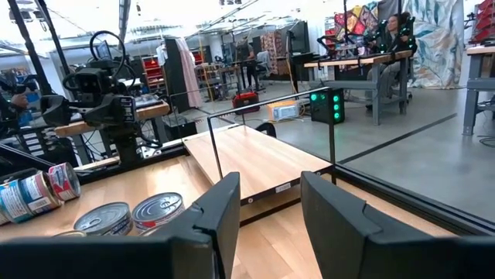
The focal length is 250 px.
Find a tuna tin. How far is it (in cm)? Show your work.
Pixel: (107, 221)
Edge pixels: (79, 218), (131, 218)
Size in pixels = 131 − 79 = 52 px
Actual size ≈ 8.9 cm
Depth = focal length × actual size / size in pixels = 250 × 8.9 / 52 = 42.8 cm
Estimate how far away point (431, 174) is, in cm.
192.4
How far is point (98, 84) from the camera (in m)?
0.528
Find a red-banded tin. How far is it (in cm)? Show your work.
Pixel: (64, 181)
Edge pixels: (59, 164), (69, 199)
Size in pixels = √((69 − 59)² + (199 − 164)²) = 36 px
Actual size ≈ 8.5 cm
Depth = focal length × actual size / size in pixels = 250 × 8.5 / 36 = 59.0 cm
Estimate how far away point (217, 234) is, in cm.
6.2
